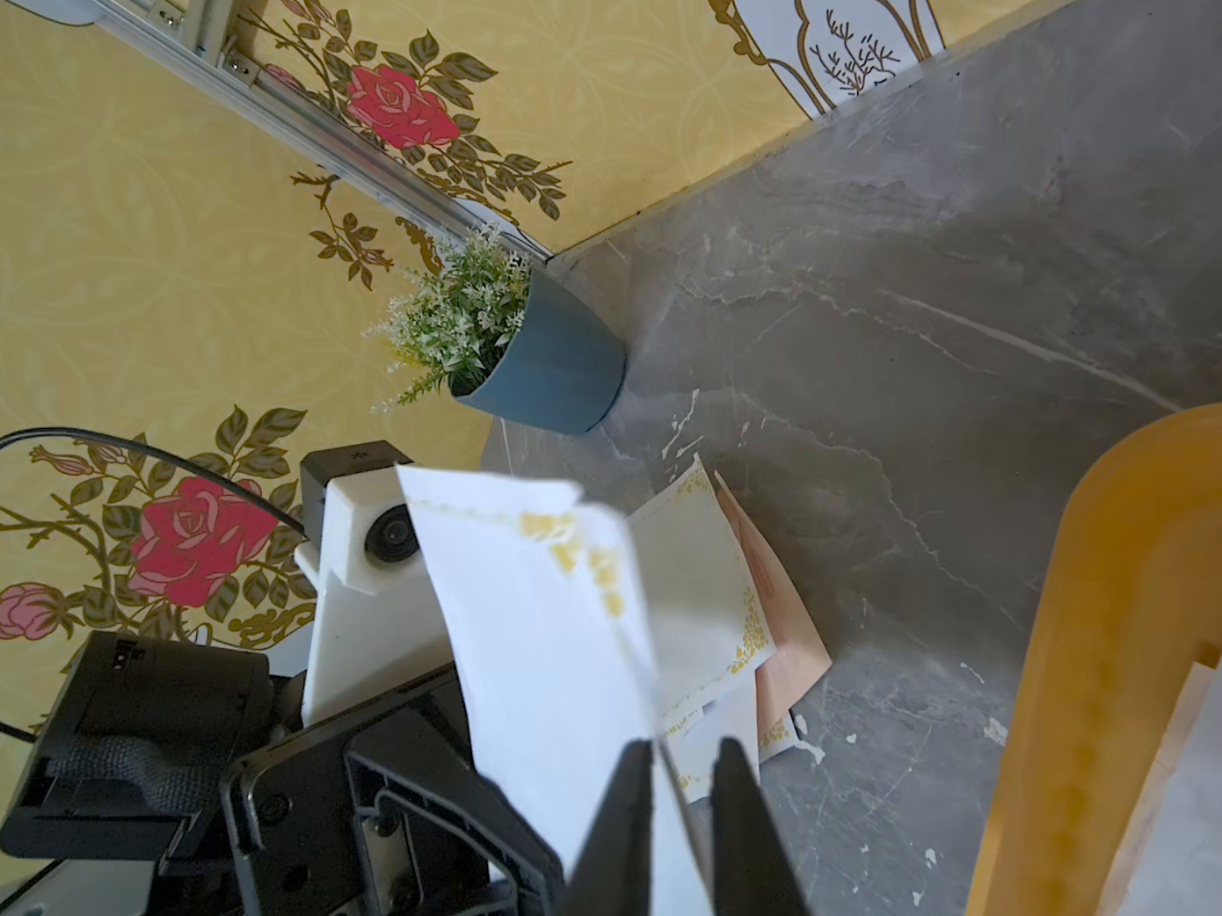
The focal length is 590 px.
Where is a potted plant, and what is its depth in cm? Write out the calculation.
Pixel: (493, 332)
Opposite edges: (414, 292), (586, 429)
Size in the image = sqrt((586 - 414)**2 + (429 - 292)**2) = 220 px
Actual size ~ 18.3 cm
Depth = focal length * actual size / size in the image = 590 * 18.3 / 220 = 49.1 cm
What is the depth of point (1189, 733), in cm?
21.0
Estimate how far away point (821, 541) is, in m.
0.357
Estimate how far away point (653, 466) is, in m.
0.491
